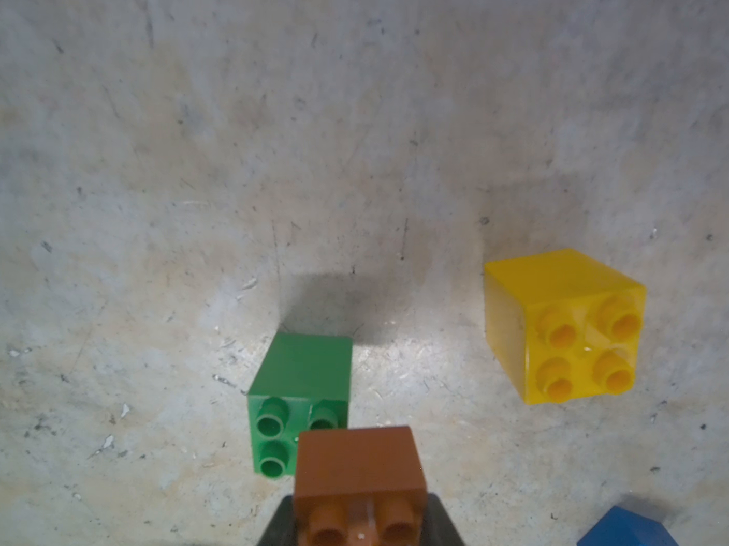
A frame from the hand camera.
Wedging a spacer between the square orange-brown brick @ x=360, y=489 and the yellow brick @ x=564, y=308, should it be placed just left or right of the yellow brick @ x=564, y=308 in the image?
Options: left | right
left
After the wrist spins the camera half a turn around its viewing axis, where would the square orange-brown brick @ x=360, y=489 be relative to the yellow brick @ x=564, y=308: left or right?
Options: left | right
right
